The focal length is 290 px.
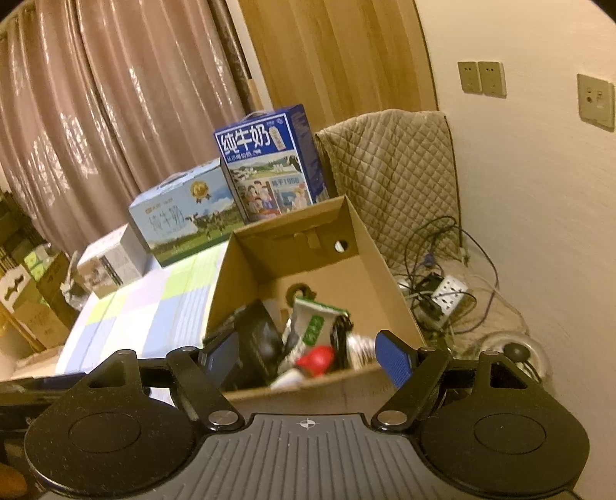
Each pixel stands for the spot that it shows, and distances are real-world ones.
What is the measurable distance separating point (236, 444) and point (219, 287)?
348 millimetres

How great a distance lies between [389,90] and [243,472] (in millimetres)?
892

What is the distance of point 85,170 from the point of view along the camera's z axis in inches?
51.30

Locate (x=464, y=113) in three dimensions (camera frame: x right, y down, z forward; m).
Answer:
(0.440, -0.430, 0.638)

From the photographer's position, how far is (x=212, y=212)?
70.5cm

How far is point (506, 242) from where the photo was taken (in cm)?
67.4

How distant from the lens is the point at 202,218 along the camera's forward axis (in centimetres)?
70.7

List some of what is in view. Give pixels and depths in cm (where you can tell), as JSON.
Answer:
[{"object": "green-and-white packet", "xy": [316, 323], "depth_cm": 40.4}, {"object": "open cardboard box", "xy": [370, 246]}]

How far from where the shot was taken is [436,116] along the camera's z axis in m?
0.722

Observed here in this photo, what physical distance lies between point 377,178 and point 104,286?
34.05 inches

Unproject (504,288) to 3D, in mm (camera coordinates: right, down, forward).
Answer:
(604, 66, 737)

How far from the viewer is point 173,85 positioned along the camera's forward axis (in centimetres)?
120.5

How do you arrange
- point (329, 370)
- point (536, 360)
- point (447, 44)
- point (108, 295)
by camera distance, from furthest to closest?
point (108, 295) > point (447, 44) > point (536, 360) > point (329, 370)

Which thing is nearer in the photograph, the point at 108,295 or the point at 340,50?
the point at 340,50

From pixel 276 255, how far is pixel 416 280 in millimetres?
533

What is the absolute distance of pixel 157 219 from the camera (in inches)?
26.41

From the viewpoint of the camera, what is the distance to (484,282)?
790 millimetres

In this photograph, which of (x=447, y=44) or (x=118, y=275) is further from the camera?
(x=118, y=275)
